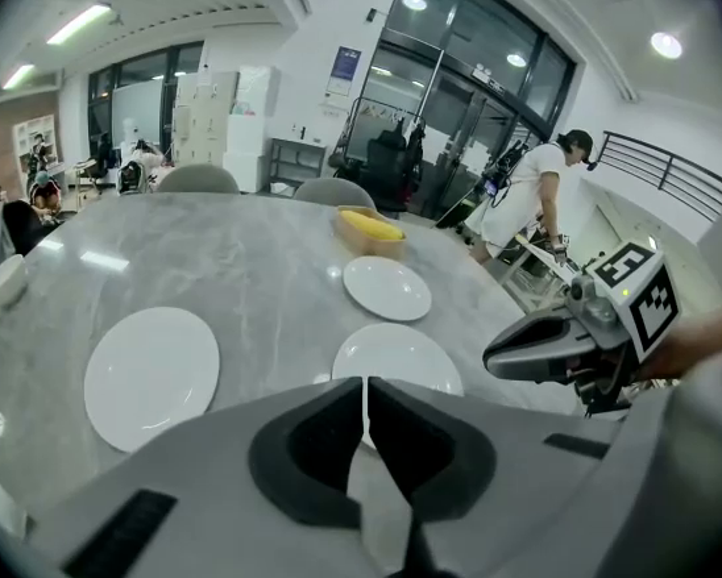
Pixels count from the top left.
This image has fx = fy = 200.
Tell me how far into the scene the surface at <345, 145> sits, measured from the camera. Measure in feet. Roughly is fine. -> 8 feet.
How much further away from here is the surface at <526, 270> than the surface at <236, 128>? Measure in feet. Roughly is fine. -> 5 feet.
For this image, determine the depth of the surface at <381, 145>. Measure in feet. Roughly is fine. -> 6 feet.
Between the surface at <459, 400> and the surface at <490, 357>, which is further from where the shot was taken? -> The surface at <490, 357>.
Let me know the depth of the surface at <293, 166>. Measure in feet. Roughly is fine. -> 8 feet.
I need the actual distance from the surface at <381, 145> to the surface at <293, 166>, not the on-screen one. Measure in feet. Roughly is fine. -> 4 feet.
